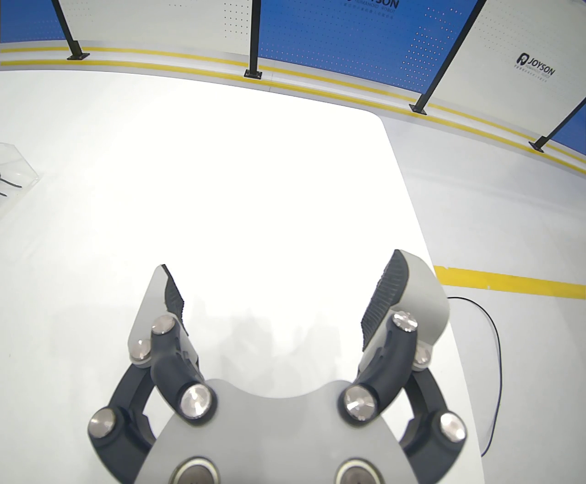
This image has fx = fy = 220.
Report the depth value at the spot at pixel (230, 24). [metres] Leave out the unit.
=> 1.41
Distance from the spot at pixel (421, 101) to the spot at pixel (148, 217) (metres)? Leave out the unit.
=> 2.43
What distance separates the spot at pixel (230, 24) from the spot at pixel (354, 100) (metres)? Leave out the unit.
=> 1.07
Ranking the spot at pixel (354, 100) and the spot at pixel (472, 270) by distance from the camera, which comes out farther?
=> spot at pixel (354, 100)
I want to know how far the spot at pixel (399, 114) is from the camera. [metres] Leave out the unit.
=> 1.92
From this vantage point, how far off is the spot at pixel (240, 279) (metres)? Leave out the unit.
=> 0.20
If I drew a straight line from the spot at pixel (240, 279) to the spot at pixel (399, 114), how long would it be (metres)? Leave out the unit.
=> 2.33
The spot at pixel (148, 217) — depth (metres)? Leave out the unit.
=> 0.22
